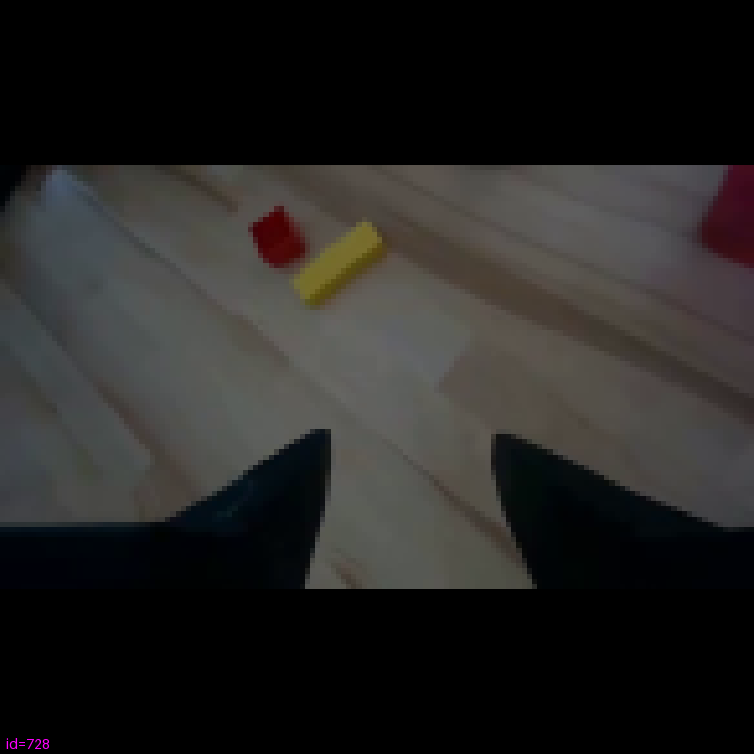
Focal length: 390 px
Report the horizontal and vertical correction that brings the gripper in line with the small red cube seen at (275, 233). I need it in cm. left: 9.3 centimetres, then up: 5.7 centimetres
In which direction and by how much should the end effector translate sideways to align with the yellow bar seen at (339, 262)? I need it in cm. left: 4.1 centimetres
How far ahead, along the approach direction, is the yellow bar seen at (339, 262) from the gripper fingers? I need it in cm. about 19.7 centimetres
